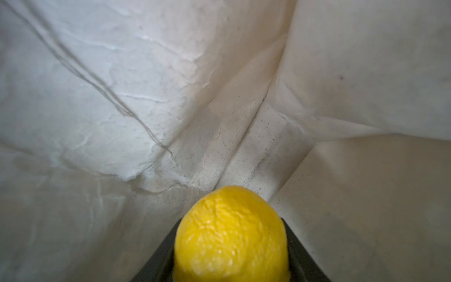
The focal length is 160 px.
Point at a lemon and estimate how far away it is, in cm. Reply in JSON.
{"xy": [230, 234], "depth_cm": 6.8}
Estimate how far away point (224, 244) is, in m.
0.067
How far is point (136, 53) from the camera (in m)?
0.061
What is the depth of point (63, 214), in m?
0.081
